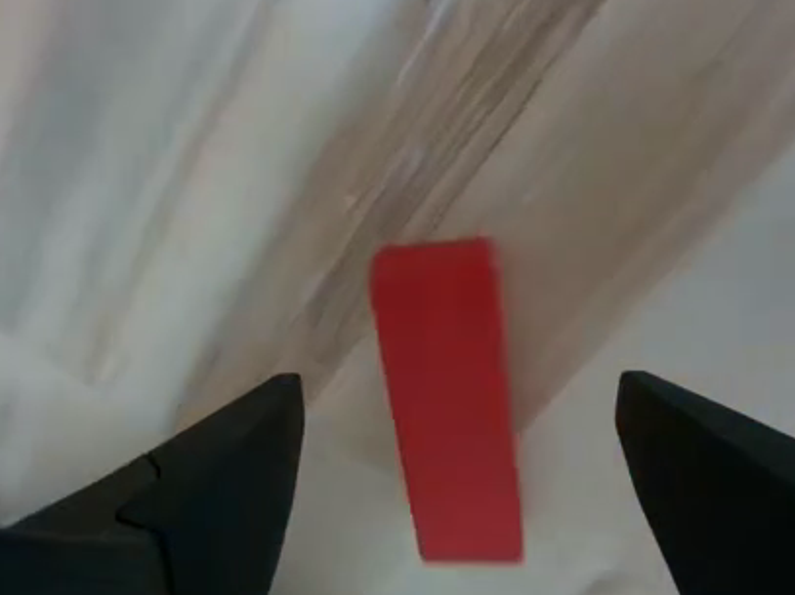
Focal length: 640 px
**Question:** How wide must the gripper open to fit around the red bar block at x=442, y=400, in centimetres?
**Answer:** 2.6 centimetres

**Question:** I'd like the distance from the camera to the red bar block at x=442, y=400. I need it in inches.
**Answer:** 5.3 inches

